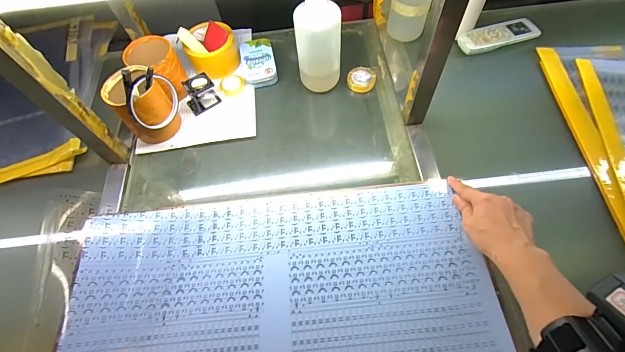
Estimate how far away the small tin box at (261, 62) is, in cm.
62.9
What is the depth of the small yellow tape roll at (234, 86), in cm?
60.8
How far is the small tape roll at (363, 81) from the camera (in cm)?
59.7
